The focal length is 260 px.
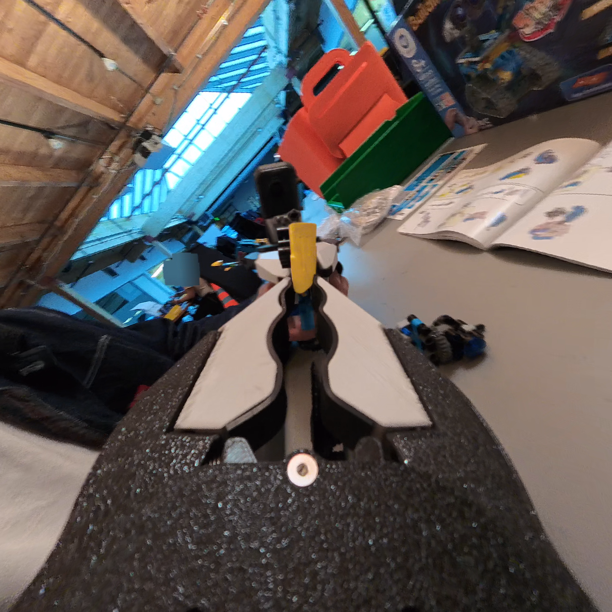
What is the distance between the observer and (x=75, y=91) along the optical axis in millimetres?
3216

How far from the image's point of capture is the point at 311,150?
29.11 inches

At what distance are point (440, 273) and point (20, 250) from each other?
645.5cm

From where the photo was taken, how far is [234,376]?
7.7cm

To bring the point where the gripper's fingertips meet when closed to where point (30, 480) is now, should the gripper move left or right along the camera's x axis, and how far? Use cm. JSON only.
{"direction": "left", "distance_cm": 28.4}

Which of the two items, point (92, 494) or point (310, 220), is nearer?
point (92, 494)

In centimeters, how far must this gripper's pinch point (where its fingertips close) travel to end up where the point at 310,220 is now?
99.3

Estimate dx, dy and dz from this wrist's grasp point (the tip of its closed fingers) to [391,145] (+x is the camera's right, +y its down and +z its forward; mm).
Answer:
(178, -317, 381)

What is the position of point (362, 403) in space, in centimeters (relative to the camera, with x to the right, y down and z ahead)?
(1.5, 2.6, 6.9)

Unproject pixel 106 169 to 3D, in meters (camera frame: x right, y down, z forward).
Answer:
(-3.280, -2.250, 4.231)

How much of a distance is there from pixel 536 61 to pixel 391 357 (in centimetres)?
45.3

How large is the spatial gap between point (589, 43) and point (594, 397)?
36.6 cm

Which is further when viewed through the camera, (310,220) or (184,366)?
(310,220)

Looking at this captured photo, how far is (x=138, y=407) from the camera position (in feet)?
0.223

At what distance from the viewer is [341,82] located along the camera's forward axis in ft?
2.184

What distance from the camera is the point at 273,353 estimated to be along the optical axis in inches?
3.43

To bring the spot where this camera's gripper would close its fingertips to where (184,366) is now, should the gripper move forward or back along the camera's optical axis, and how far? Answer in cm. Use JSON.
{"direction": "back", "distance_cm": 7.2}

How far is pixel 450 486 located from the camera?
52 mm

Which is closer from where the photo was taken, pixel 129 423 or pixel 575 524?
pixel 129 423

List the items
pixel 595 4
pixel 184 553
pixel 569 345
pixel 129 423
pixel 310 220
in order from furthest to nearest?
pixel 310 220 > pixel 595 4 > pixel 569 345 > pixel 129 423 > pixel 184 553

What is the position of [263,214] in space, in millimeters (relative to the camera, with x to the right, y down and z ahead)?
(-49, -105, 295)

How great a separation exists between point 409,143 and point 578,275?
1.590ft

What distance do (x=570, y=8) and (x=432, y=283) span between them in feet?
0.958

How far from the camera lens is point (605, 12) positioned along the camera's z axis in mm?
235

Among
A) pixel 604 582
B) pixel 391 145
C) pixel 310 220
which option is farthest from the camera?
pixel 310 220

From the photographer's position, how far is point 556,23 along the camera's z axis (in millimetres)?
265

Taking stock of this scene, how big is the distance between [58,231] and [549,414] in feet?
21.172
